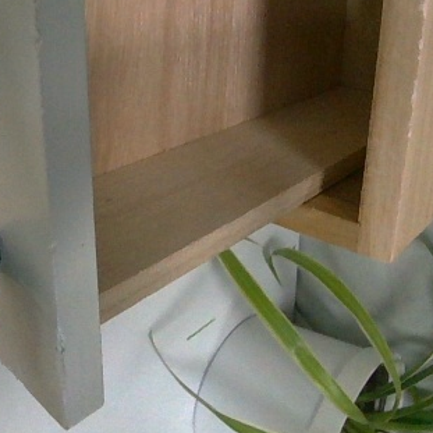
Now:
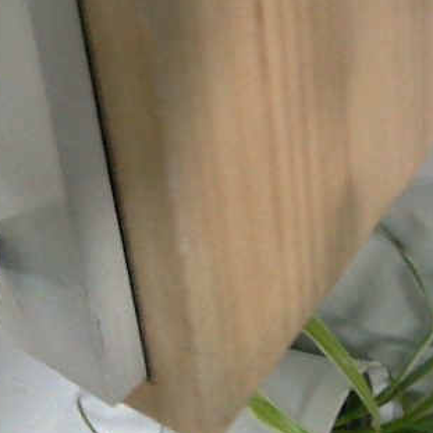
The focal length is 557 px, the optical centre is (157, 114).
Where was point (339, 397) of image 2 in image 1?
[368, 370]
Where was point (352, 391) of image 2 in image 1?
[380, 366]
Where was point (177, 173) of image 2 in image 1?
[417, 84]
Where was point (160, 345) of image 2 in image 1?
[378, 185]
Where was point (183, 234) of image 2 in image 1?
[412, 118]
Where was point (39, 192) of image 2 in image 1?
moved
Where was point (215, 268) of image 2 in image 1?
[416, 146]
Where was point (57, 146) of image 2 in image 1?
moved
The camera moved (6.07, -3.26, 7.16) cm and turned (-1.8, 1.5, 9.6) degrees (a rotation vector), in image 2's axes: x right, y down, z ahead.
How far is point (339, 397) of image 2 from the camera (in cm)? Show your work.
In image 1: (368, 370)
Lens distortion: small
With the camera's turn undone = (368, 370) rotated by (1.8, -1.5, -9.6) degrees = (386, 310)
Shift in y = 310 - 397 = -87 px
Pixels from centre = 310 - 114 = 196 px
Depth = (focal length * move down - pixels from centre * move ahead) / shift = (557 * (-3.26) - 196 * 7.16) / (-87) = (-1815.82 - 1403.36) / (-87) = -3219.18 / (-87) = 37.0 cm
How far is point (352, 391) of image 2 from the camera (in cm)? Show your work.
In image 1: (380, 366)
Lens distortion: too large to triangulate
Estimated depth ≈ 38.8 cm
